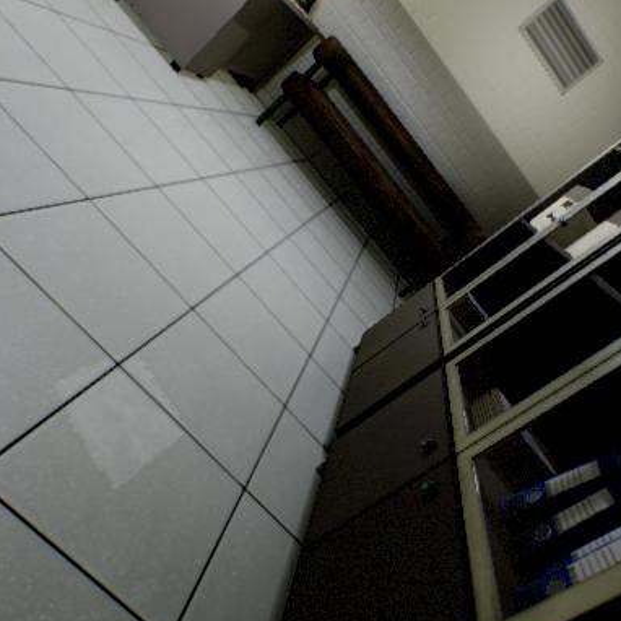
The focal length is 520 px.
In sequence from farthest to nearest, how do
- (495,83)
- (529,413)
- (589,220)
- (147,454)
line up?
1. (495,83)
2. (589,220)
3. (147,454)
4. (529,413)

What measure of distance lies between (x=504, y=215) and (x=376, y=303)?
2.11 metres

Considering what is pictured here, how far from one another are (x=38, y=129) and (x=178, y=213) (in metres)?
0.59

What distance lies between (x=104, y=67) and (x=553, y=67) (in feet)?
13.0

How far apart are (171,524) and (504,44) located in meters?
5.07

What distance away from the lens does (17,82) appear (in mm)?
2041

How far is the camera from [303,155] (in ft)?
17.7

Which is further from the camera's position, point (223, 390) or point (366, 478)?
point (223, 390)

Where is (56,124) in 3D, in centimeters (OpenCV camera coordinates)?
(-91, -68, 206)

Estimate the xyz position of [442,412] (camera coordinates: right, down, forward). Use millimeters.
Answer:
(387, 294, 1449)

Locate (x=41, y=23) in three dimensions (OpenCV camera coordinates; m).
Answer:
(-1.17, -1.27, 2.52)

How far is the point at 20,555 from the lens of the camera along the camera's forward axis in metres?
1.00

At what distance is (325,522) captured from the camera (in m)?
1.43

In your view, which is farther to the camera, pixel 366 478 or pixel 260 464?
pixel 260 464

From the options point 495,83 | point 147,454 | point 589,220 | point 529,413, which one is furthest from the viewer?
point 495,83

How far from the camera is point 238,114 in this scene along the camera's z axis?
432cm

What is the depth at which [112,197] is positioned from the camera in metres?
2.04

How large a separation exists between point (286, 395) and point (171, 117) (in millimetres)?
1845

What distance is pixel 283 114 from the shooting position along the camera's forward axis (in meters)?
5.36

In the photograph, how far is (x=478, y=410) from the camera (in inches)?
59.4

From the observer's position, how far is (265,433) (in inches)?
71.1

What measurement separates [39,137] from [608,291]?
1.90 meters
